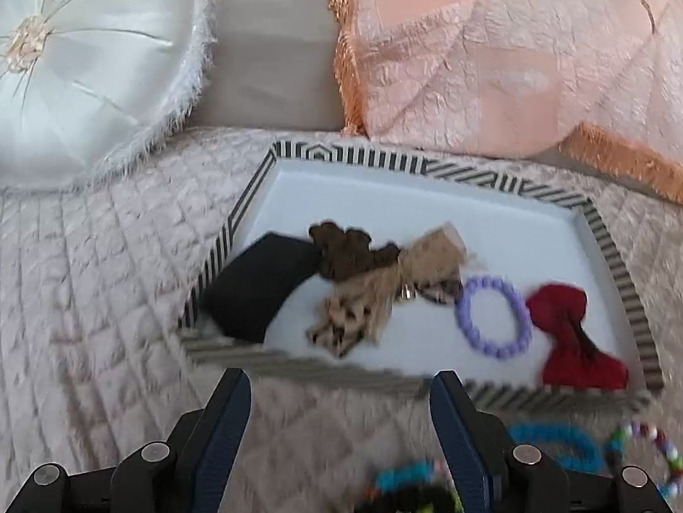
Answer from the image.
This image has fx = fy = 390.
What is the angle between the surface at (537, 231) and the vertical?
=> Approx. 88°.
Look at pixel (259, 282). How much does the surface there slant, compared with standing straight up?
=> Approx. 67°.
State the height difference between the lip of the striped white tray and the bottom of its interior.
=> Approx. 0.032 m.
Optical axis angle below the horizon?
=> Approx. 43°.
